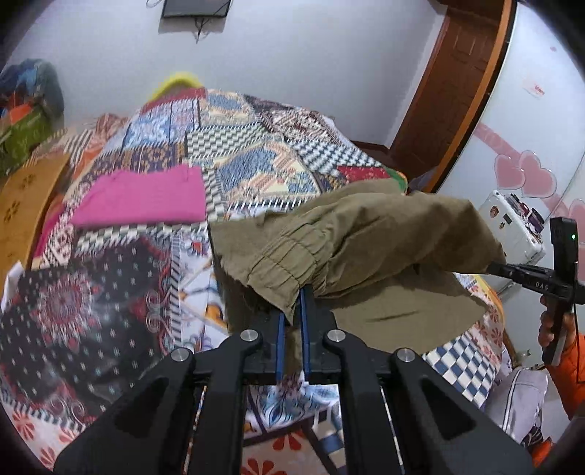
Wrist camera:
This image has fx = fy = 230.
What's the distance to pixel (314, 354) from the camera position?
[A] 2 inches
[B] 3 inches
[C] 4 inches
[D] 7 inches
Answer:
B
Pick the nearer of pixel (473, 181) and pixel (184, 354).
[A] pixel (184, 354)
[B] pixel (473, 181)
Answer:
A
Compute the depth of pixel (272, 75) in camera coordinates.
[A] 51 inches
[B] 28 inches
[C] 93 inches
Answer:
A
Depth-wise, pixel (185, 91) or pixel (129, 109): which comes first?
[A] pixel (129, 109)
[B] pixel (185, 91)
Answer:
B
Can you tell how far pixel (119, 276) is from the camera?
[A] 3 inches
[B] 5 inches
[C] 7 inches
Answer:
C
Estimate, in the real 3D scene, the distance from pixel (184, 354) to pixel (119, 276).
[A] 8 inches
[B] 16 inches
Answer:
A
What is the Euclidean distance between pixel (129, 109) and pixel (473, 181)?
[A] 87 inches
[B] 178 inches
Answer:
A
